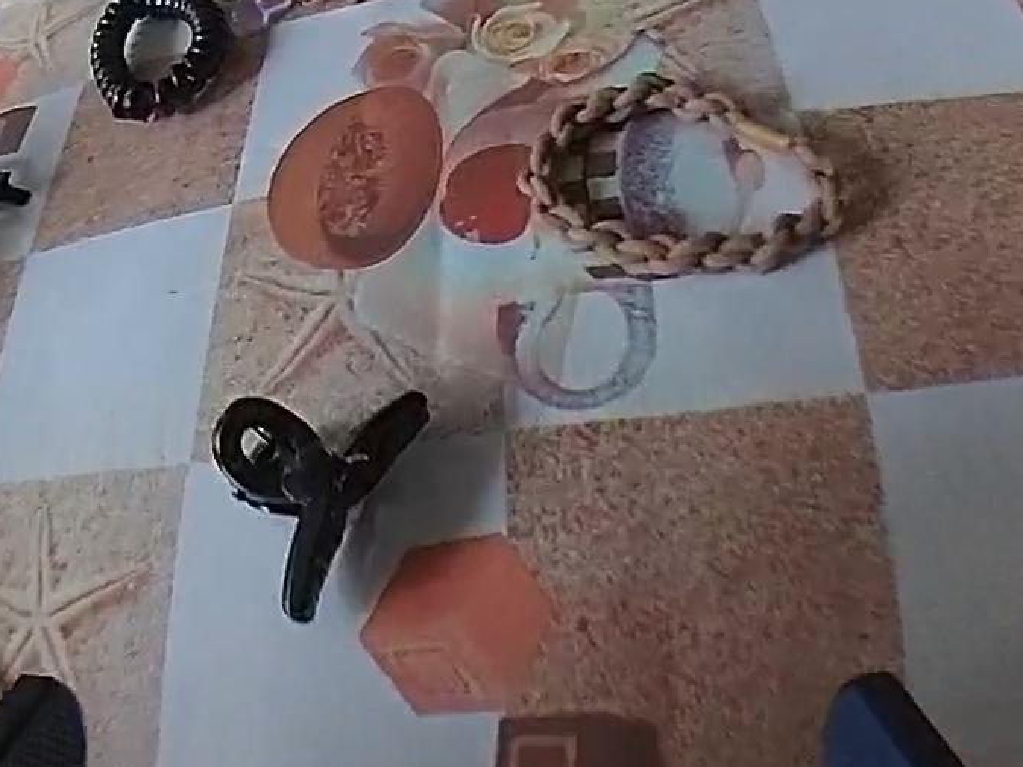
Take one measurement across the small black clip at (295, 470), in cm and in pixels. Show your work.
Actual size ≈ 2.7 cm
Opposite edges: (218, 425), (355, 506)
Apparent size = √((355 − 218)² + (506 − 425)²) = 159 px
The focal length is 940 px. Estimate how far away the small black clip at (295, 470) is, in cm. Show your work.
Depth = focal length × actual size ÷ apparent size = 940 × 2.7 ÷ 159 = 16.0 cm
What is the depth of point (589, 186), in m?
0.182
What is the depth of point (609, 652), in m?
0.143
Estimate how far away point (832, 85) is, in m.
0.177
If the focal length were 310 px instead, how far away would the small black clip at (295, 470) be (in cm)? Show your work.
Depth = focal length × actual size ÷ apparent size = 310 × 2.7 ÷ 159 = 5.3 cm
